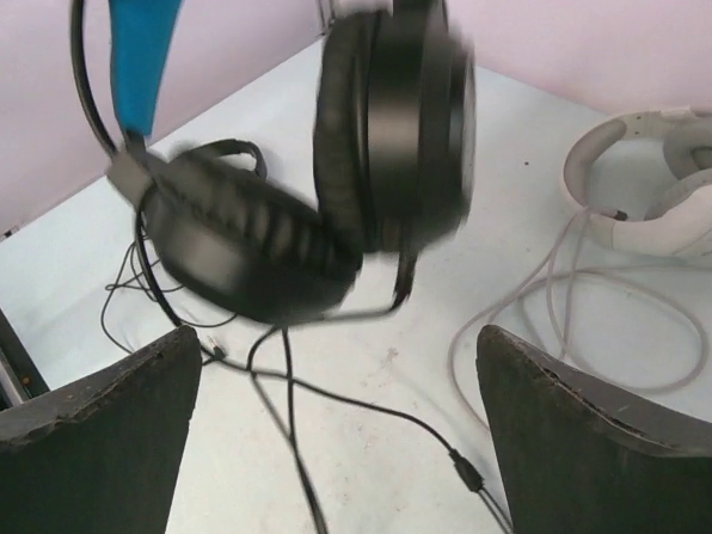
From the look of it, the surface at x=482, y=409 is 45 centimeters from the camera.
From the look of it, the surface at x=216, y=196 is 20 centimeters from the camera.
From the look of it, the surface at x=676, y=141 is 55 centimeters from the camera.
From the look of it, the surface at x=59, y=440 is 7 centimeters from the camera.
From the look of it, the surface at x=550, y=477 is 10 centimeters from the camera.
From the look of it, the surface at x=401, y=385 is 48 centimeters from the camera.
